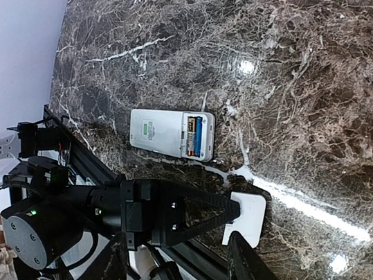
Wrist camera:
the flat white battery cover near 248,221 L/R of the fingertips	right
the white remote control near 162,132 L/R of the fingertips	left
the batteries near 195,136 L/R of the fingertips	right
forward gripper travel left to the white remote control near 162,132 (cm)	19.8
